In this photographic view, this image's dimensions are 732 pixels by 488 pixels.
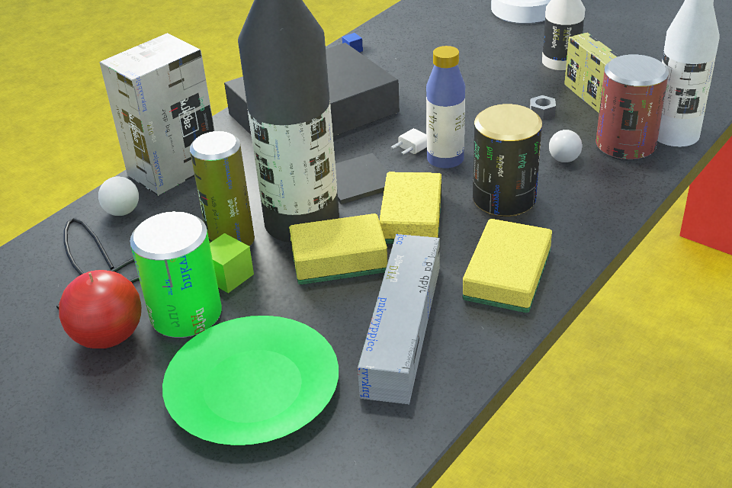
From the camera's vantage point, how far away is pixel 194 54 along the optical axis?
1.11 meters

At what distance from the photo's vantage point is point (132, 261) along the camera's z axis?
1.06 metres

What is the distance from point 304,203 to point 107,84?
283 mm

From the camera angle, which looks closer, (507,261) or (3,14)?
(507,261)

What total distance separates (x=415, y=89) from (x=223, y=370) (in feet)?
1.88

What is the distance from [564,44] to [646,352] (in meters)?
1.05

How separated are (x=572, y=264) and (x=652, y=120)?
0.24 metres

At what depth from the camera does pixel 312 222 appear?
104.9 cm

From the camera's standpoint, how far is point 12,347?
967 millimetres

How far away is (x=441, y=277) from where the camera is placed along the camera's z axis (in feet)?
3.34

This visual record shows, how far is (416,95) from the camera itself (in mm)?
1323

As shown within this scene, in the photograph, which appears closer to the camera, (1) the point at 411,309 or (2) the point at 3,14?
(1) the point at 411,309

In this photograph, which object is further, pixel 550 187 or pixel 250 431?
pixel 550 187

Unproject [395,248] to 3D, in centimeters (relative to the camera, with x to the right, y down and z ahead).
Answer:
(3.1, 0.5, 99.4)

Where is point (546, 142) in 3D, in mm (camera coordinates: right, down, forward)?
(230, -130, 1216)

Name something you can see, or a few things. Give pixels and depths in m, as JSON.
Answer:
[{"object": "box", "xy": [399, 320], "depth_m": 0.909}]

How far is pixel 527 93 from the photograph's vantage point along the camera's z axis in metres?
1.31

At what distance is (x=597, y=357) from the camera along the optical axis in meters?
2.17
